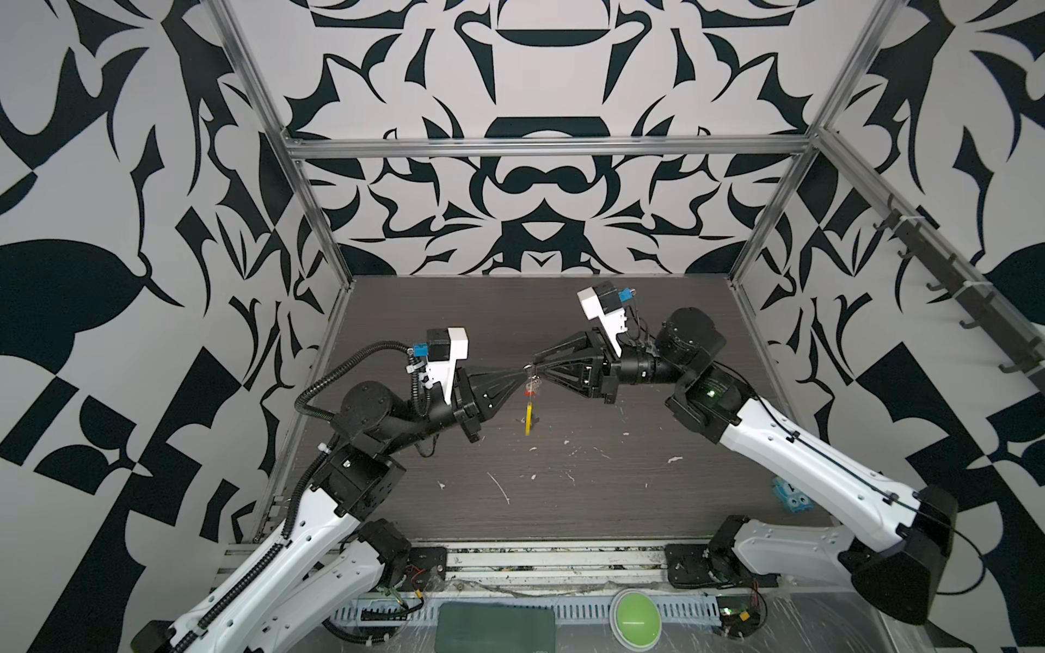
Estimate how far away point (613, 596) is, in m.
0.724
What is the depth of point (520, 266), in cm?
125.2
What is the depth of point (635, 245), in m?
1.197
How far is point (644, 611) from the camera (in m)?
0.694
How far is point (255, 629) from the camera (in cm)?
48.3
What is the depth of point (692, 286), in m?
1.239
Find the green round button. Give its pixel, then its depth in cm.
(634, 612), 69.2 cm
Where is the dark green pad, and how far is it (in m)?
(462, 623), 0.685 m
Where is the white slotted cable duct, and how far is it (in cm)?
(682, 609), 72.0 cm
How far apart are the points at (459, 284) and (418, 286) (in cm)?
12.6
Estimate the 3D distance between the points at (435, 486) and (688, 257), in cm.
93.2
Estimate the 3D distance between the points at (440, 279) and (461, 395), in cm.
78.2
